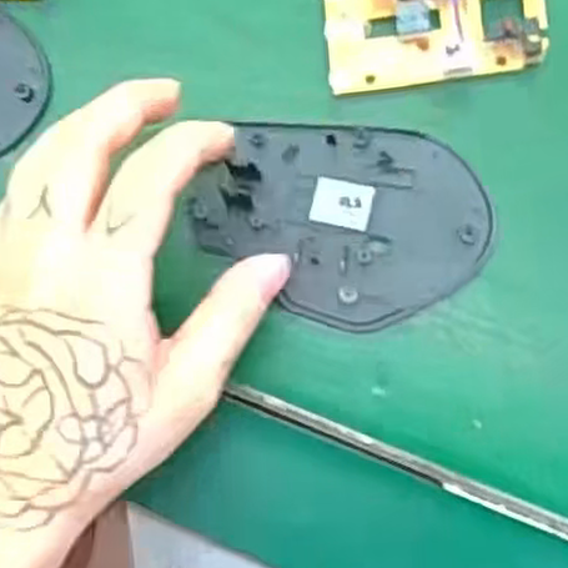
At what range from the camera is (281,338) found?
32.8 centimetres

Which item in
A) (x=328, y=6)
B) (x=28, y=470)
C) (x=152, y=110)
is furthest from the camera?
(x=328, y=6)

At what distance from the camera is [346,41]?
1.138ft

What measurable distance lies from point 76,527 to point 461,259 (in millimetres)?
167

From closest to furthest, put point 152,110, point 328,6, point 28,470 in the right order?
point 28,470
point 152,110
point 328,6

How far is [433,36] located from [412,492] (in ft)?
0.554

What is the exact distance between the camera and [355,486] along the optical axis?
332 millimetres

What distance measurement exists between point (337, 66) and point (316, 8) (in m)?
0.027

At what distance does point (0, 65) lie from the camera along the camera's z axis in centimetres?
36.3

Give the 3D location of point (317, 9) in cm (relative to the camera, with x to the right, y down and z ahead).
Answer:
(1.2, -10.4, 35.5)

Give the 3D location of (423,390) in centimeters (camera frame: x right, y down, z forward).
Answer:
(5.2, 4.0, 32.9)

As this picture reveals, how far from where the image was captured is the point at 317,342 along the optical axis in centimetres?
32.9

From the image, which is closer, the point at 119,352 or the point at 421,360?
the point at 119,352

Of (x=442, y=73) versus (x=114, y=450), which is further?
(x=442, y=73)

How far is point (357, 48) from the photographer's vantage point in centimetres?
34.6

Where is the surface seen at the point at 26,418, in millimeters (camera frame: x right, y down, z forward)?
(-80, 42, 269)

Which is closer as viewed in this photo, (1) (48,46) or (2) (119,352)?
(2) (119,352)

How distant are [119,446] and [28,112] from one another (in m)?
0.155

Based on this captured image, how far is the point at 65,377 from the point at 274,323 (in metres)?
0.089

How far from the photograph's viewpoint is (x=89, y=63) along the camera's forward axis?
35.9 cm

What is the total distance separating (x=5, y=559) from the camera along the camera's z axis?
0.876 ft

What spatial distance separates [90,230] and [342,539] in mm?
151

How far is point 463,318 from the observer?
330 millimetres
